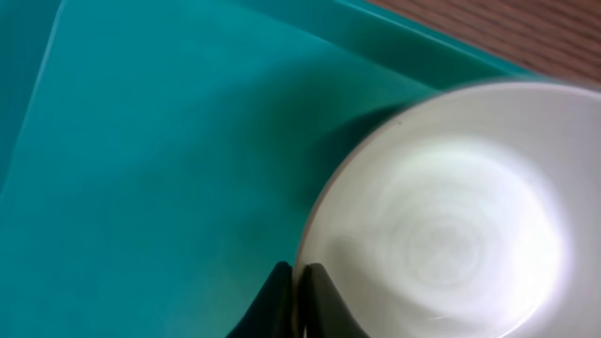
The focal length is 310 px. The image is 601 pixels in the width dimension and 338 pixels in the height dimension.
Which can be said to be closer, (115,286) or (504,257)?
(504,257)

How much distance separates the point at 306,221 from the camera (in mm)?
133

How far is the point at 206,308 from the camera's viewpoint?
0.141 meters

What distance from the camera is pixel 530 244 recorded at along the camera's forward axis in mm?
117

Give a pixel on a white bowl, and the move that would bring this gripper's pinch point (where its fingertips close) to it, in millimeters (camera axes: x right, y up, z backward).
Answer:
(441, 225), offset (58, 12, -27)

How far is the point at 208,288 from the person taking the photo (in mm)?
140

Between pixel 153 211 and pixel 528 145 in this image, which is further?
pixel 153 211

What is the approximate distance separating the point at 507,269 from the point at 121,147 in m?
0.172

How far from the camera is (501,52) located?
0.395 ft

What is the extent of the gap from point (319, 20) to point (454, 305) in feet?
0.422

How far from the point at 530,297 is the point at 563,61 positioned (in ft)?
0.308

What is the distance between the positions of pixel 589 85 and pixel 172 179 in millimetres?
176

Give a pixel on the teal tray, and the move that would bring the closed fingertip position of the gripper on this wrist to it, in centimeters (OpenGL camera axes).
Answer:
(141, 169), offset (-7.1, 3.4, -4.3)

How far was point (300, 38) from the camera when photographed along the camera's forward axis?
4.91 inches

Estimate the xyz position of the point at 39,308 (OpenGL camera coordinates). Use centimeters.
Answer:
(-12.8, -7.0, -14.9)

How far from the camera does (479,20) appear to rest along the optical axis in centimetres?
12.0

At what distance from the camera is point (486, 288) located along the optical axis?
0.123 m

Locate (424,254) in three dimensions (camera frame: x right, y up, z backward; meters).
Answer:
(0.052, -0.036, -0.124)
